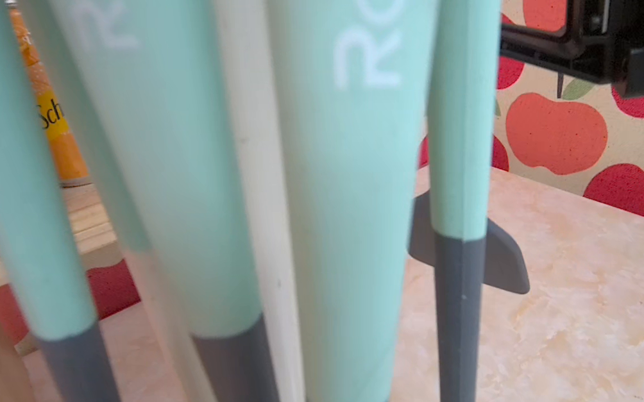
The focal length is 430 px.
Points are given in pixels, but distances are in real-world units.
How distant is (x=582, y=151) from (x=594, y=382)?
0.46 meters

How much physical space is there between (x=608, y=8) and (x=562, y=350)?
14.55 inches

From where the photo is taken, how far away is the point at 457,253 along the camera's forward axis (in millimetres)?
77

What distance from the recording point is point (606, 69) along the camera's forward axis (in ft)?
0.52

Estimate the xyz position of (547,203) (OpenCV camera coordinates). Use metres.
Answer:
(0.363, 0.005, 0.674)

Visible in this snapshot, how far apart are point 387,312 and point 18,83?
2.23 inches

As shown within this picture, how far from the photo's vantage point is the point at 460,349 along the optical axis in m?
0.09

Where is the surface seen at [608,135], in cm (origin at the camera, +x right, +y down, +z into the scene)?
(46.8, -9.8, 68.7)

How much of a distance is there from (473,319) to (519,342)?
0.41 meters

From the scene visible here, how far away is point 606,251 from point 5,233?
0.65 meters

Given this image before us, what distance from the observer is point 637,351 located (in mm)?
412

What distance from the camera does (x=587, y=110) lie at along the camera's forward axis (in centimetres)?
70.2

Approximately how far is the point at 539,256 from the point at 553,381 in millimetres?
206

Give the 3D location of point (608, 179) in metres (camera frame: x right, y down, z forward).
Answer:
(0.483, -0.032, 0.704)

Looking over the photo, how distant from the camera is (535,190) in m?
0.71

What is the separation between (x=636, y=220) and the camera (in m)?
0.61

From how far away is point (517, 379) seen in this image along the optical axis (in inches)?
15.55

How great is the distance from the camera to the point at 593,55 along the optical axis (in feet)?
0.53
